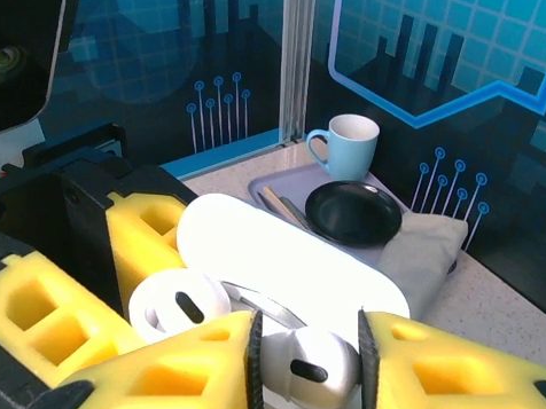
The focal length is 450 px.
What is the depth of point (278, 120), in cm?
94.0
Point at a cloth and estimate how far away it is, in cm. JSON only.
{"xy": [418, 259], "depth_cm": 61.5}
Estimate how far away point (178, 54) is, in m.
0.727
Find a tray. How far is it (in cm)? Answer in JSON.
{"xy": [295, 185], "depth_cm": 76.5}
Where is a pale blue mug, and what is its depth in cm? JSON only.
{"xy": [351, 136], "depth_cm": 76.7}
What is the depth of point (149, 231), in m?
0.120
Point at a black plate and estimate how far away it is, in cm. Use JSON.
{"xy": [351, 213], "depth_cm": 71.2}
